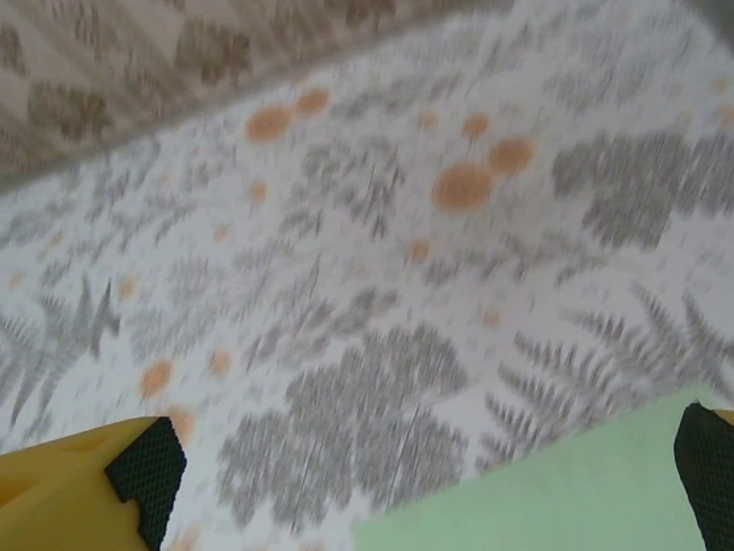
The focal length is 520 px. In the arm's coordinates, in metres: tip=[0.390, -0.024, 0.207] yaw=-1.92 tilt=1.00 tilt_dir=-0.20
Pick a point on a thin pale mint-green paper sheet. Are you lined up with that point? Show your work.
Thin pale mint-green paper sheet: pixel (601, 494)
Going straight down, the gripper lands at: (517, 509)
Error right in the picture ≈ 0.042 m
Error up in the picture ≈ 0.006 m
Picture right, in the arm's axes = (cos(yaw), sin(yaw)) = (cos(-1.92), sin(-1.92)) = (-0.342, -0.940)
Picture up, in the arm's axes = (-sin(yaw), cos(yaw)) = (0.940, -0.342)
Move = error right × picture right + error up × picture up = 0.042 × (-0.342, -0.940) + 0.006 × (0.940, -0.342) = (-0.009, -0.042) m
New position = tip + move = (0.390, -0.024) + (-0.009, -0.042) = (0.381, -0.066) m
Distance to move = √((-0.009)² + (-0.042)²) = 0.043 m
Lined up (within 0.02 m)? 0.043 ≥ 0.02, so no
